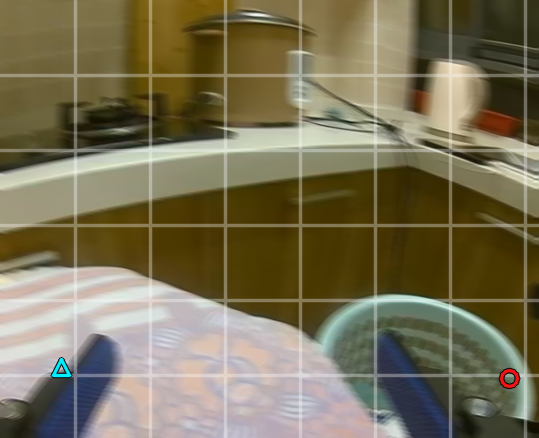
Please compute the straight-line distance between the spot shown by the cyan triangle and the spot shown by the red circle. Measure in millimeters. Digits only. 484
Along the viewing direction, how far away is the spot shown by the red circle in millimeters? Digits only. 314
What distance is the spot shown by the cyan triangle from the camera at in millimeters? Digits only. 220
